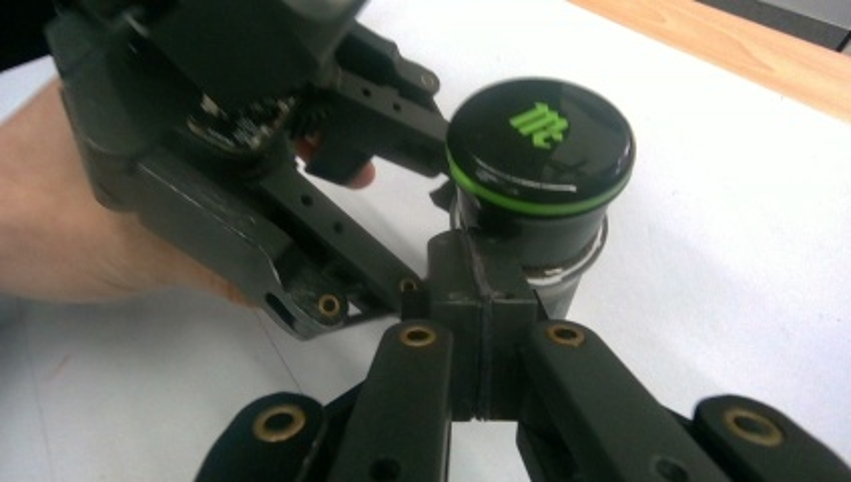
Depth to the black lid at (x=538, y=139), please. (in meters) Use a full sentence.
The distance between the lens and the black lid at (x=538, y=139) is 0.09 m.
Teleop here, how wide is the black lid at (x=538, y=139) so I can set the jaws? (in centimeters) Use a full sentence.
The width across the black lid at (x=538, y=139) works out to 4 cm.
